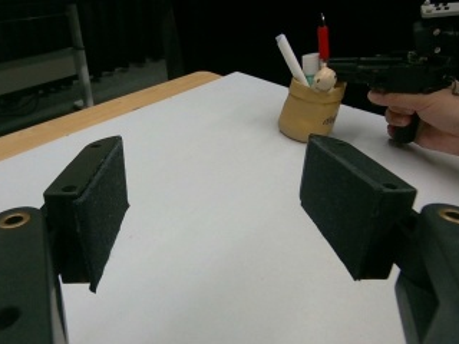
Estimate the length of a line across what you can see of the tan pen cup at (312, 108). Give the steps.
True size: about 7.1 cm
Edges: (285, 100), (335, 116)
Size in pixels = sqrt((335 - 285)^2 + (116 - 100)^2) = 52 px
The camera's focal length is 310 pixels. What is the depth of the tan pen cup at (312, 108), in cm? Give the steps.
Depth = focal length * true size / size in pixels = 310 * 7.1 / 52 = 42.3 cm
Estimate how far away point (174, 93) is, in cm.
61.0
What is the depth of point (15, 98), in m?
2.064
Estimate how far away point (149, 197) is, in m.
0.339
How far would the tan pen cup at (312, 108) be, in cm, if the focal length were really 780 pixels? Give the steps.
Depth = focal length * true size / size in pixels = 780 * 7.1 / 52 = 106.5 cm
